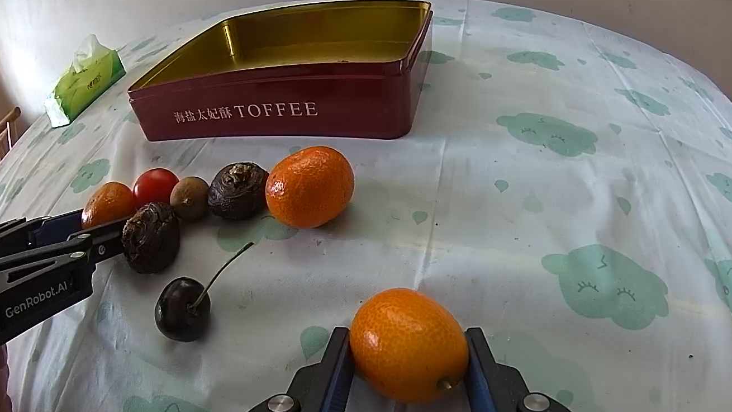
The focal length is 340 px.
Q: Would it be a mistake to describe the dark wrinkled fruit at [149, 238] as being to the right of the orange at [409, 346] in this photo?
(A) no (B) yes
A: (B)
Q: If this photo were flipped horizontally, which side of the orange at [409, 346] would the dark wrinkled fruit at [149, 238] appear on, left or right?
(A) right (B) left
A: (A)
